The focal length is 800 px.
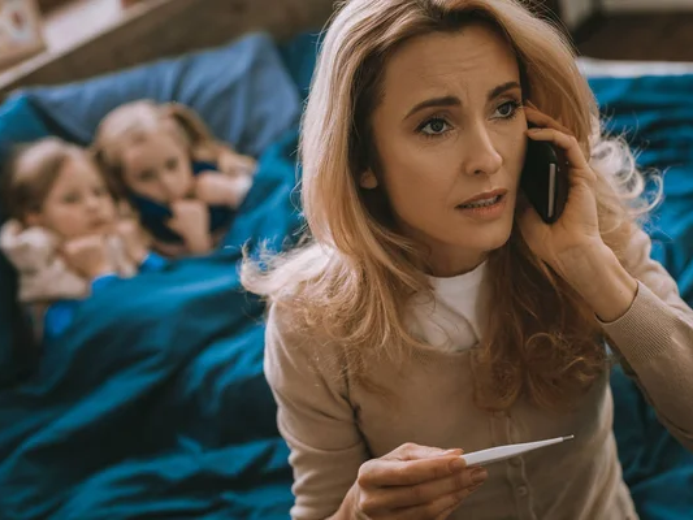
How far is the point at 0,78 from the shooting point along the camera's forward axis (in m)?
2.05

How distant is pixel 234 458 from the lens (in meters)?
1.30

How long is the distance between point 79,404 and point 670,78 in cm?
150

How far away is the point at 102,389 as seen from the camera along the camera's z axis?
144cm

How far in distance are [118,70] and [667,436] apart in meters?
1.77

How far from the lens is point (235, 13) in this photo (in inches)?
95.7

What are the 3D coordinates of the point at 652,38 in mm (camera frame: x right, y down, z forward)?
(1266, -918, 3313)

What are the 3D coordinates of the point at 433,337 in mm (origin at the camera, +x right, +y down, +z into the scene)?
(99, 88, 911)

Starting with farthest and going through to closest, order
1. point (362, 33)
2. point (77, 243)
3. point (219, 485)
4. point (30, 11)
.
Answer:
point (30, 11)
point (77, 243)
point (219, 485)
point (362, 33)

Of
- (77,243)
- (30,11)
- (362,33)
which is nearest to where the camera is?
(362,33)

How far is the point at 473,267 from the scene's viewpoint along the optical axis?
0.92 meters

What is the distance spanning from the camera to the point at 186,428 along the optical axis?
1.39 meters

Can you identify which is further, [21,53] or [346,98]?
[21,53]

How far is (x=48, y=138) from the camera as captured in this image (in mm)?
1851

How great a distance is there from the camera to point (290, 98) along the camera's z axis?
6.86 feet

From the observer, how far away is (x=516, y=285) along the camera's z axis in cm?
92

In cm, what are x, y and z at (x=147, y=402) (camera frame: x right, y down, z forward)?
(-35, 25, 142)

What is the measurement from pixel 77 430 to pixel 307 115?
0.79m

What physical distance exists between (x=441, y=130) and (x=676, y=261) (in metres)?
0.78

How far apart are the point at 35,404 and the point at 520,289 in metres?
0.98

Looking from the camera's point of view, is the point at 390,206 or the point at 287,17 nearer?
the point at 390,206

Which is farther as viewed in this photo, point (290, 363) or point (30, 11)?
point (30, 11)

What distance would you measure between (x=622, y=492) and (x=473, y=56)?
59cm
